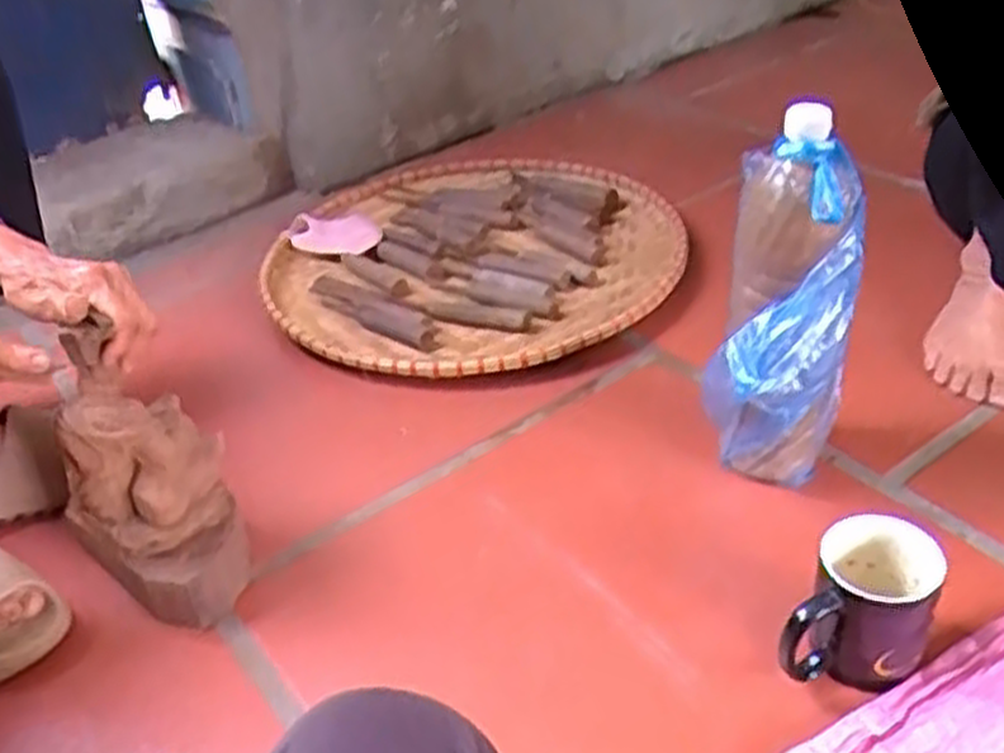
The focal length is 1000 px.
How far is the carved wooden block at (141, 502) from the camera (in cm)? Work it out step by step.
Edge pixels: (64, 405), (237, 601)
Physical span: about 20.9 cm
Apparent span = sqrt((237 - 64)^2 + (601 - 405)^2) = 261 px
Depth = focal length * physical span / apparent span = 1000 * 20.9 / 261 = 80.1 cm
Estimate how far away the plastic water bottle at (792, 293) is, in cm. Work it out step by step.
Edge pixels: (825, 103), (753, 480)
Physical span: about 31.4 cm
Apparent span = sqrt((825 - 753)^2 + (480 - 103)^2) = 384 px
Depth = focal length * physical span / apparent span = 1000 * 31.4 / 384 = 81.8 cm
